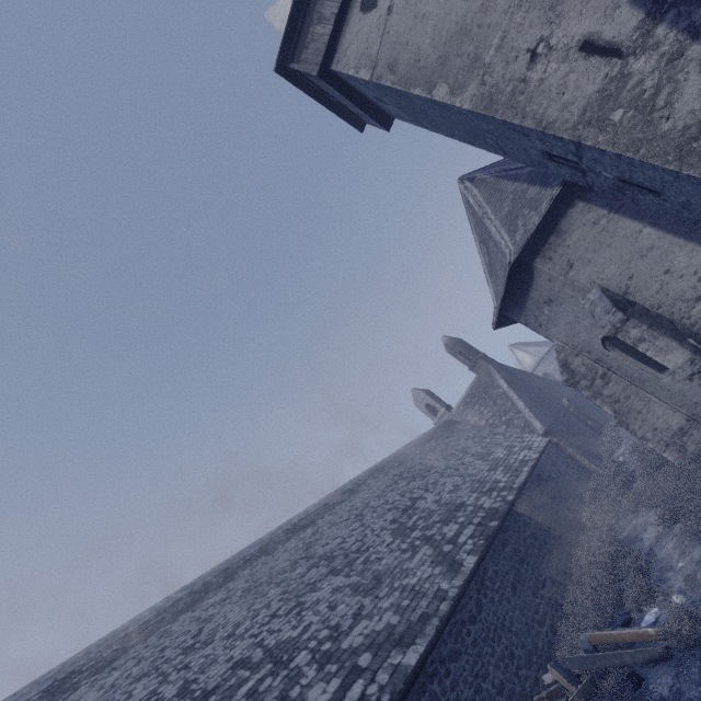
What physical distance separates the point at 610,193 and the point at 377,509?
13.8 meters

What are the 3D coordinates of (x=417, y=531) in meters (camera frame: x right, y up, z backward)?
(2.41, -6.47, -12.52)

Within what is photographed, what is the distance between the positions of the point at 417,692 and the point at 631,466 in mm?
13572

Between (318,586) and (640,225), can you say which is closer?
(640,225)

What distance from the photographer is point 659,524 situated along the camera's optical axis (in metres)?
9.73

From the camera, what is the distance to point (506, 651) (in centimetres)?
839

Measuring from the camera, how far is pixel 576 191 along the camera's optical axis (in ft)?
32.7

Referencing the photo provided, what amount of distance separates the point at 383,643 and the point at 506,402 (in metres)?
19.0

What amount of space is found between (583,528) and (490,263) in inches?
436

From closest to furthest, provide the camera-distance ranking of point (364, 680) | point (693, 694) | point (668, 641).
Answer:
point (693, 694) < point (668, 641) < point (364, 680)

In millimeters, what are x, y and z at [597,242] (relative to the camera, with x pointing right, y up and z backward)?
(6904, 3016, -9797)

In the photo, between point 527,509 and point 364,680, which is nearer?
point 364,680

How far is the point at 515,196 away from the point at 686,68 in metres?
5.98

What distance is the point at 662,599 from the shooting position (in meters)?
7.49

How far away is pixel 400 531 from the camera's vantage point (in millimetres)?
12867

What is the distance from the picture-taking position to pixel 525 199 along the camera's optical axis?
11.1 metres

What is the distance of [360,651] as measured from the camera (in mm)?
7812

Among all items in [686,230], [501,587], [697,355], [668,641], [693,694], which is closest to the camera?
[693,694]

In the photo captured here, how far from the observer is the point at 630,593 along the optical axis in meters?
7.91

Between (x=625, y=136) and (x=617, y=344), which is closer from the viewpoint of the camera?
(x=625, y=136)

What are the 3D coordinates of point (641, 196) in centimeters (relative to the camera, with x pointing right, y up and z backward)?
(649, 343, -782)

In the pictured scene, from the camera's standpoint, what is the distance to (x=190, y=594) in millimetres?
12086

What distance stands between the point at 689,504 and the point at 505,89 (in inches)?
408
